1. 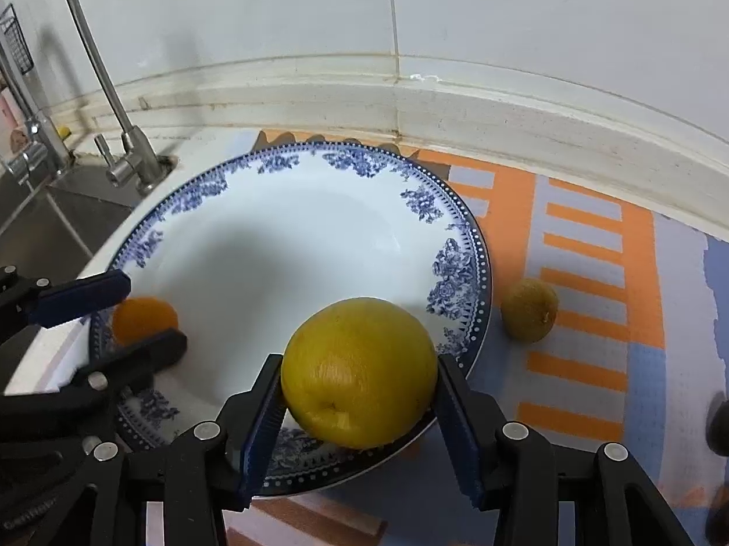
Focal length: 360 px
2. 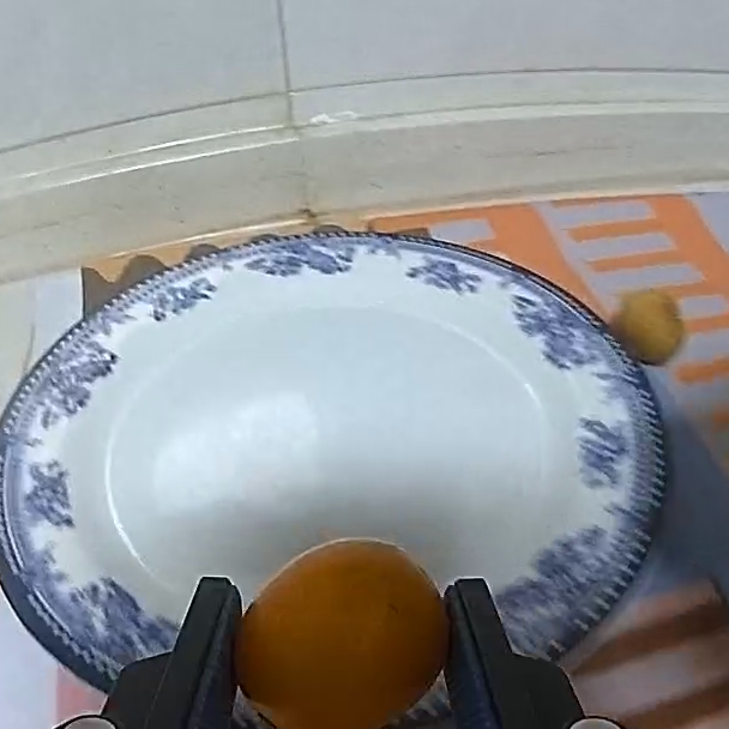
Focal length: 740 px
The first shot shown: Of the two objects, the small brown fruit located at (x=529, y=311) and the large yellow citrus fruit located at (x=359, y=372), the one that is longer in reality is the large yellow citrus fruit.
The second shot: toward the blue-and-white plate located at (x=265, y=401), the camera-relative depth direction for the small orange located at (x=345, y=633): farther
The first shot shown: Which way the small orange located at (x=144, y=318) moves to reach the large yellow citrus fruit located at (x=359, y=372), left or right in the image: right.
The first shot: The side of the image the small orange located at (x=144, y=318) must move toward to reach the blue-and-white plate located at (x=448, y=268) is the right.
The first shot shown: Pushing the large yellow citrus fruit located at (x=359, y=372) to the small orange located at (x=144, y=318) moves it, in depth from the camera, farther
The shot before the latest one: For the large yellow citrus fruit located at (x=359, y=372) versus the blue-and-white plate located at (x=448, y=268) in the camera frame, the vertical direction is down.
